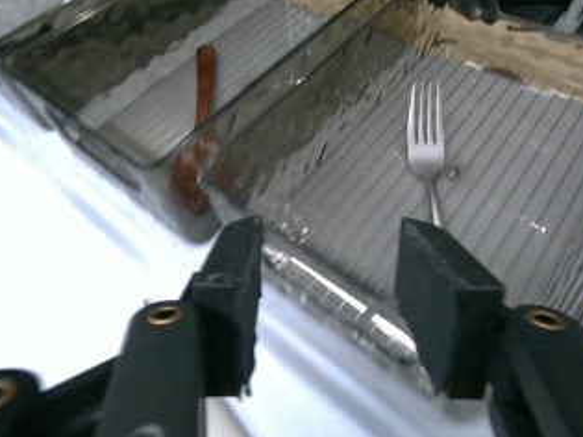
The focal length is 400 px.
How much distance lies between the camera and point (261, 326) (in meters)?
0.220

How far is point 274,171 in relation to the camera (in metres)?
0.235

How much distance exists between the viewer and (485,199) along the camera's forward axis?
246mm

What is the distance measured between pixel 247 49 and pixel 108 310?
0.245 m

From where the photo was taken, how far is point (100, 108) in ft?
1.064

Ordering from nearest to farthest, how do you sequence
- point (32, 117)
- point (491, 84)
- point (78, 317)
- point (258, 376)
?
point (258, 376) → point (78, 317) → point (491, 84) → point (32, 117)

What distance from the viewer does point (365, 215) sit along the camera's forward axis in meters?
0.248

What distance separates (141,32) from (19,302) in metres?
0.222

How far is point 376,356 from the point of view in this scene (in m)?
0.201

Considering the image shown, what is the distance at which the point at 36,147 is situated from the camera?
0.319 meters

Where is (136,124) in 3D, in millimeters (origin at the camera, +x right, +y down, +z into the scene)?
(-123, -74, 317)

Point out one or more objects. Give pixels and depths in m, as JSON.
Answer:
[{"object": "R-most bin", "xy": [546, 171], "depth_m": 0.252}, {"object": "brown spoon", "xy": [204, 80], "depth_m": 0.327}]

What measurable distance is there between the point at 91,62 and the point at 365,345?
0.939ft

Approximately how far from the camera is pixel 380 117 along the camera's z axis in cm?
29.0

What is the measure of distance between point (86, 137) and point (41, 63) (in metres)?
0.116

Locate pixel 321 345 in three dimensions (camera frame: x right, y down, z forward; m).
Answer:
(0.016, 0.067, 0.211)

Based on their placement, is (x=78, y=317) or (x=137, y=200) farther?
(x=137, y=200)

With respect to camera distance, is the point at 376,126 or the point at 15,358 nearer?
the point at 15,358
